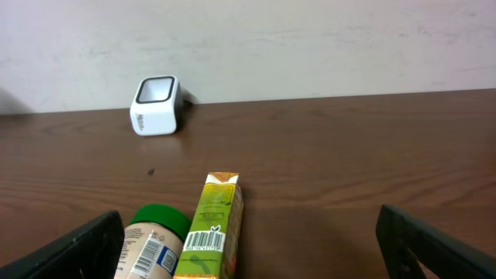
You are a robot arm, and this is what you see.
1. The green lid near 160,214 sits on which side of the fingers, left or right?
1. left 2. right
1
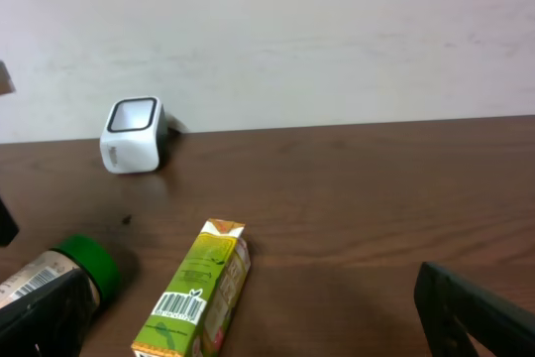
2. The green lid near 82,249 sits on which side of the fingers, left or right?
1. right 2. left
2
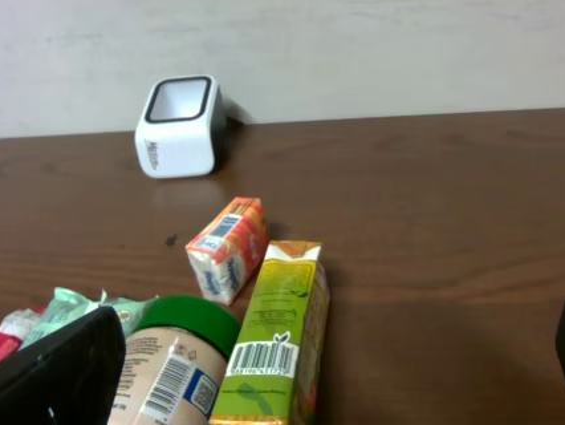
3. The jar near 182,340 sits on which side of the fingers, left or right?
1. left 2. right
1
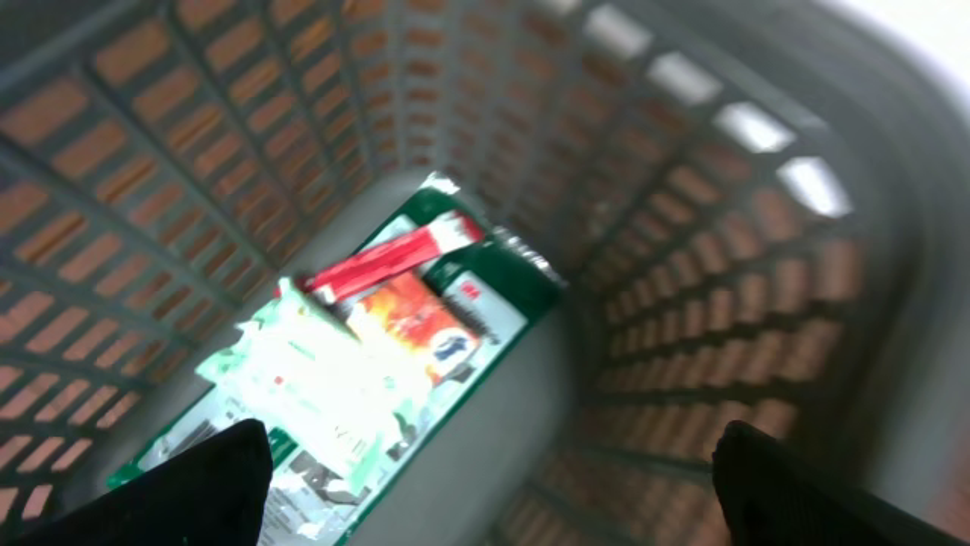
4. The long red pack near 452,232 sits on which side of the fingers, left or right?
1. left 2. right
1
